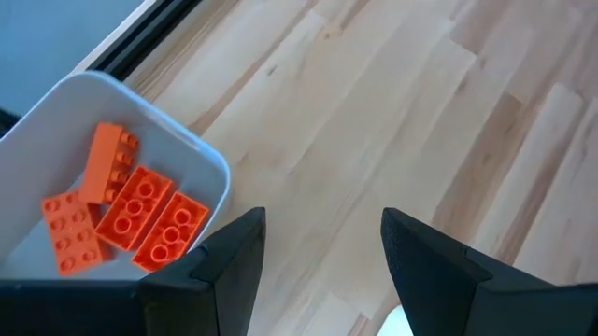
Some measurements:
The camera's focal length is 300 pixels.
Operator: fingers to the orange block at (113,152) how far
(in meters) Use a full sentence.
Robot: The orange block at (113,152) lies roughly 0.218 meters from the fingertips.
Operator: Along the approach direction, how far is the white tray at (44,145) past the fingertips? (in meters) Use a full sentence.
Robot: Ignoring sideways offset, the white tray is ahead of the fingertips along the tool axis by 0.128 meters.
Operator: The white tray — left of the gripper or not?
Robot: yes
